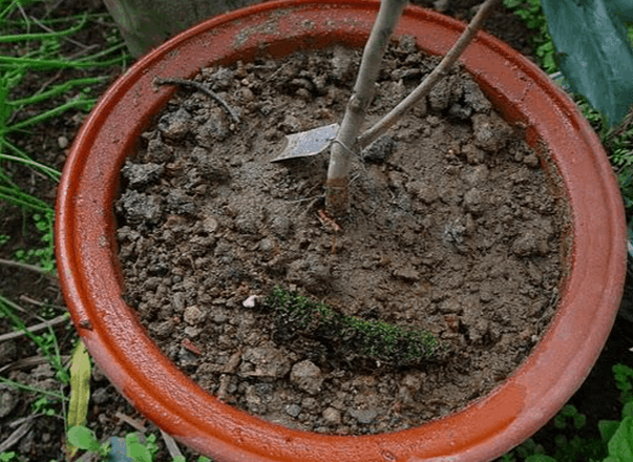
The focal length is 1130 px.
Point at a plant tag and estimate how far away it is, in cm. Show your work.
Location: (308, 143)
Endpoints: (271, 161), (338, 128)
Span in pixels = √((338 - 271)² + (161 - 128)²) = 75 px
Real span ≈ 5.3 cm
Distance = focal length × real span / span in pixels = 1130 × 5.3 / 75 = 79.9 cm
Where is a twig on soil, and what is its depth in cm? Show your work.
Location: (201, 89)
Endpoints: (156, 77), (238, 116)
Span in pixels = √((238 - 156)² + (116 - 77)²) = 91 px
Real span ≈ 6.6 cm
Distance = focal length × real span / span in pixels = 1130 × 6.6 / 91 = 82.0 cm
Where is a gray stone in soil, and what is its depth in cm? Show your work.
Location: (265, 362)
Endpoints: (241, 362), (289, 362)
Span in pixels = 289 - 241 = 48 px
Real span ≈ 3.1 cm
Distance = focal length × real span / span in pixels = 1130 × 3.1 / 48 = 73.0 cm
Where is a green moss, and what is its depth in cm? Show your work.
Location: (354, 331)
Endpoints: (264, 303), (436, 356)
Span in pixels = √((436 - 264)² + (356 - 303)²) = 180 px
Real span ≈ 11.9 cm
Distance = focal length × real span / span in pixels = 1130 × 11.9 / 180 = 74.7 cm
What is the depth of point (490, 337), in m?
0.753
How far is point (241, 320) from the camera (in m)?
0.754
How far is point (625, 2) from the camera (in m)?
0.628
